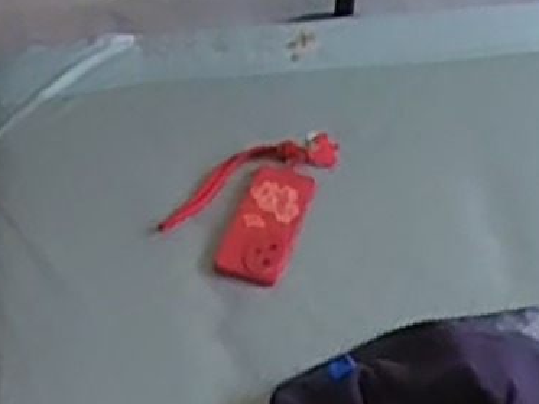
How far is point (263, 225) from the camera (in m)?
1.24
